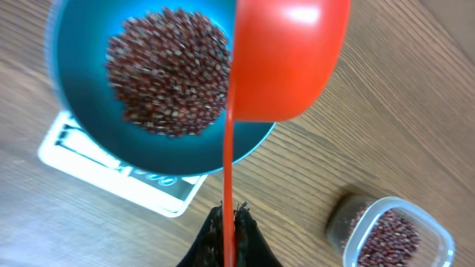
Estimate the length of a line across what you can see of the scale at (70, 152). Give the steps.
Real span ≈ 15.3 cm
Opposite edges: (47, 133), (191, 199)
Apparent span = √((191 − 47)² + (199 − 133)²) = 158 px
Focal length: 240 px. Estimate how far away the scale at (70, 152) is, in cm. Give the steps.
Distance = focal length × real span / apparent span = 240 × 15.3 / 158 = 23.2 cm
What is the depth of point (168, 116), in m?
0.218
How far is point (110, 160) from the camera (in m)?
0.240
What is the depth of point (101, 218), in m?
0.260
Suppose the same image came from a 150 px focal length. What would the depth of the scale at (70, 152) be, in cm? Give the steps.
Distance = focal length × real span / apparent span = 150 × 15.3 / 158 = 14.5 cm
